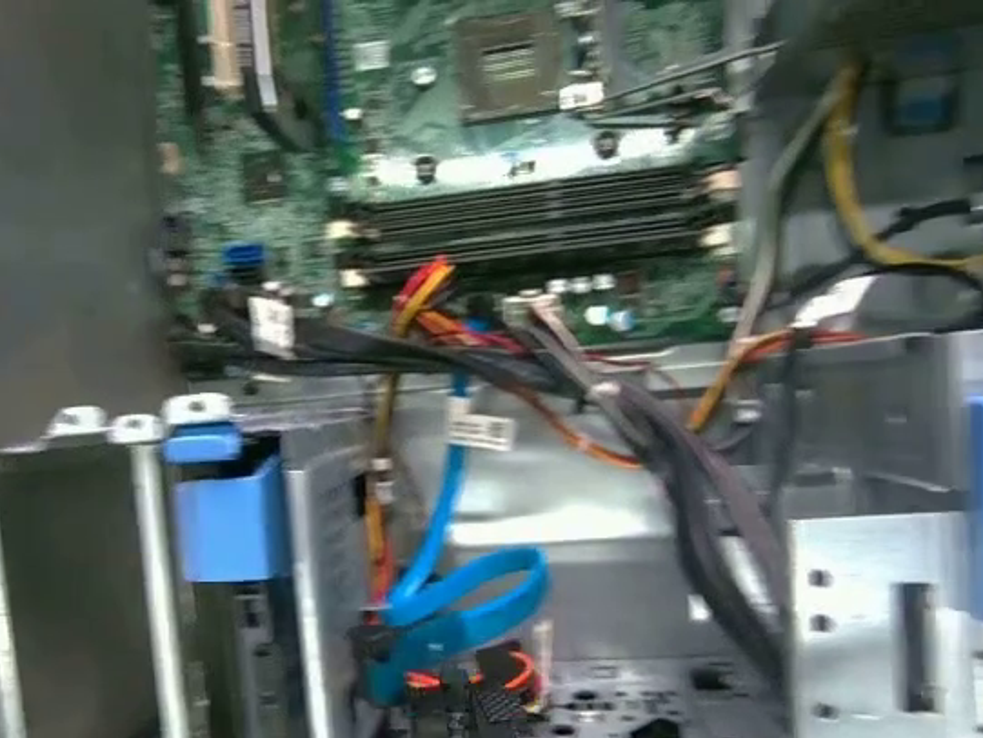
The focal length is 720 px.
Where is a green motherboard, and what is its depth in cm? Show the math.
Pixel: (456, 135)
Edges: (164, 171), (729, 171)
Size in the image = 729 − 164 = 565 px
True size ≈ 23.8 cm
Distance = focal length × true size ÷ size in the image = 720 × 23.8 ÷ 565 = 30.3 cm
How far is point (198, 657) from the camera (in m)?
0.192
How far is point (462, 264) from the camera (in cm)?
29.3
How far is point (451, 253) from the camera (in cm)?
29.6
